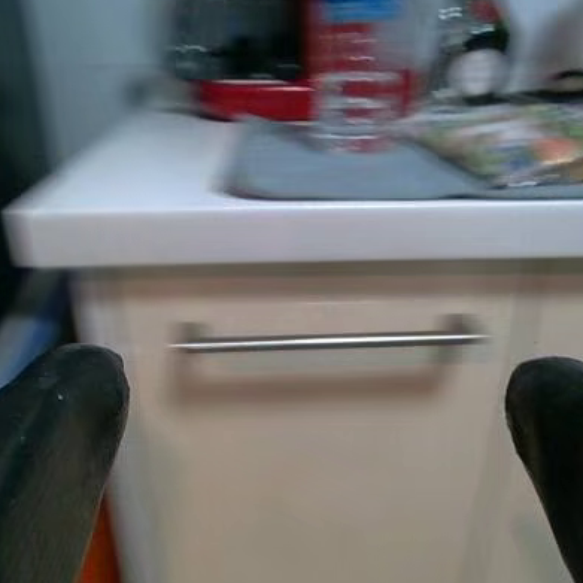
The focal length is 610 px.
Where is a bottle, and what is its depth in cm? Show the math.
Location: (474, 35)
Endpoints: (442, 30), (509, 34)
Size in pixels = √((509 − 442)² + (34 − 30)²) = 67 px
Physical size ≈ 8.0 cm
Distance from the camera = focal length × physical size / size in pixels = 610 × 8.0 / 67 = 72.8 cm
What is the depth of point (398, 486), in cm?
49.1
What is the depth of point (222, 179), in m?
0.414
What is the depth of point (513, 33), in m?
0.741
